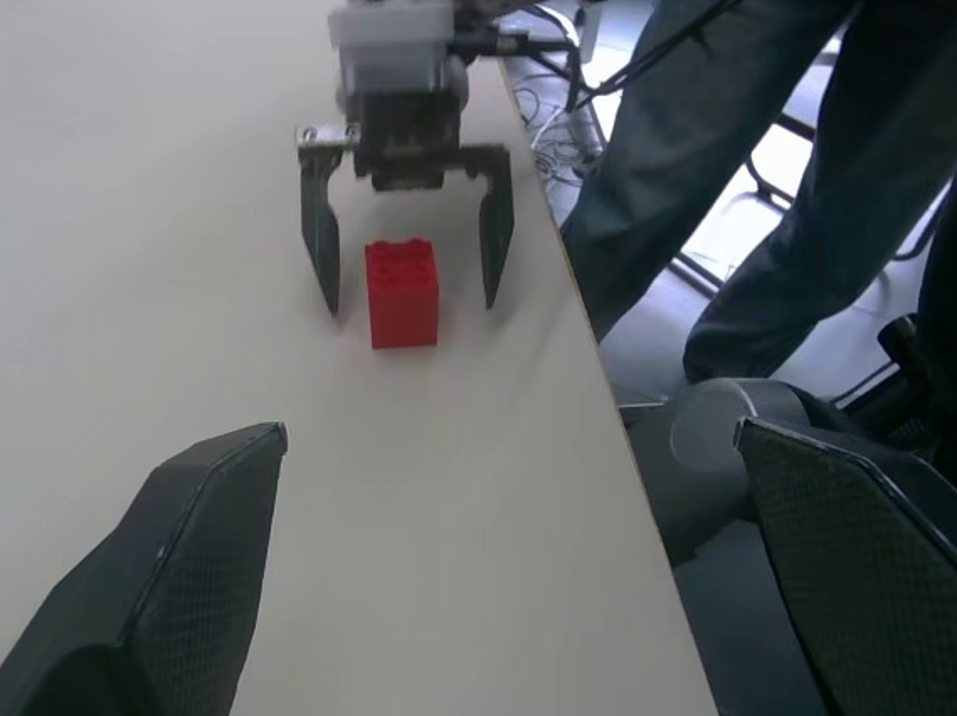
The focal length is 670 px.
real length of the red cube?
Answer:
Roughly 0.047 meters.
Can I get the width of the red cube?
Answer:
0.030 meters wide.
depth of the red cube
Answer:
Somewhere near 0.290 meters.
